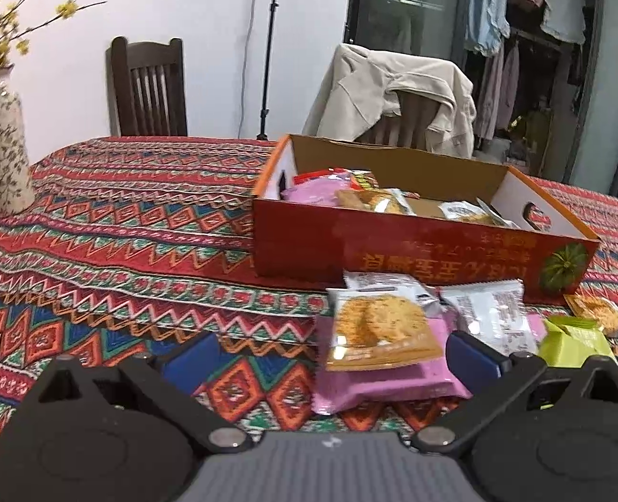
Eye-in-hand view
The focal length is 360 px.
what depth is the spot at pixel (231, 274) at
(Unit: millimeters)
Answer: 298 millimeters from the camera.
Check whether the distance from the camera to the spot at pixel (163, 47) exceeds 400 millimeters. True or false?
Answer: True.
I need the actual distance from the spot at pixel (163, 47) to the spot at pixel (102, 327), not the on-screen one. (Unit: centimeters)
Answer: Roughly 99.0 centimeters in a straight line.
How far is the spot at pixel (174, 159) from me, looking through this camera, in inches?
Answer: Approximately 21.9 inches.
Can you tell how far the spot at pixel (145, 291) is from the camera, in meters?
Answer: That's 0.266 meters.
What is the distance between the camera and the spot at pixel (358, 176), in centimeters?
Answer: It's about 42.4 centimeters away.
